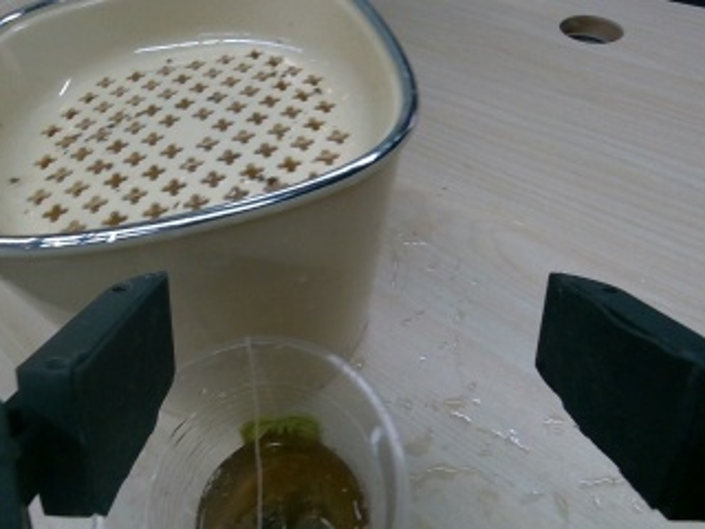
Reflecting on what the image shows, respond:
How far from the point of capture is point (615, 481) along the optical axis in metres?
0.195

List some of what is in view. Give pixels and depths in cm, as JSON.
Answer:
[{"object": "cup", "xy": [276, 439], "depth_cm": 16.7}]

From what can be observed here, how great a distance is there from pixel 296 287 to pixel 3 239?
7.4cm

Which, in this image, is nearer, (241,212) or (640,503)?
(241,212)

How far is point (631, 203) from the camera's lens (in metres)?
0.291

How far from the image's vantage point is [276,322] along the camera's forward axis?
6.01 inches

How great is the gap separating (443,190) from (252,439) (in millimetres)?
191

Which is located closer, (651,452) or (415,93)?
(651,452)

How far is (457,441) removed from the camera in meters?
0.203

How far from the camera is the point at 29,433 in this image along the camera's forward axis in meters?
0.059

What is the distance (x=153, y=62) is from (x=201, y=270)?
0.404 ft

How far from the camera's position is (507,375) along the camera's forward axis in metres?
0.222

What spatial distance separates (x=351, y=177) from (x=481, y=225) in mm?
181

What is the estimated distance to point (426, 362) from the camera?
0.225 meters

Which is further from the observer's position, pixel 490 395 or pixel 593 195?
pixel 593 195

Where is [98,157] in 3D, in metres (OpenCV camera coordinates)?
(-0.086, -0.036, 0.155)

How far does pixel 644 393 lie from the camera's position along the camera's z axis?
2.93 inches

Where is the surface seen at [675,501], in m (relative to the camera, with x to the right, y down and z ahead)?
(0.045, 0.033, 0.071)
